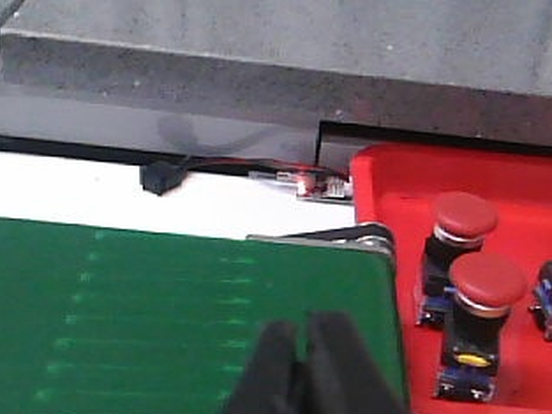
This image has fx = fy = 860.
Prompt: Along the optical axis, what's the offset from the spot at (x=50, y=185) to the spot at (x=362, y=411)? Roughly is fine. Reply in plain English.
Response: Just about -0.51m.

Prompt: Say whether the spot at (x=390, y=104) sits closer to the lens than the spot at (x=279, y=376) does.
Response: No.

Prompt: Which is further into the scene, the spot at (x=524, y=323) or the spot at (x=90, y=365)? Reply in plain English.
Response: Farther: the spot at (x=524, y=323)

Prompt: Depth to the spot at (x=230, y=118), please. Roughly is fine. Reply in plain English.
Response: I'd say 0.62m.

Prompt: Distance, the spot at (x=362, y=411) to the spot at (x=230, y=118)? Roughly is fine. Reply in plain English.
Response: They're about 0.54m apart.

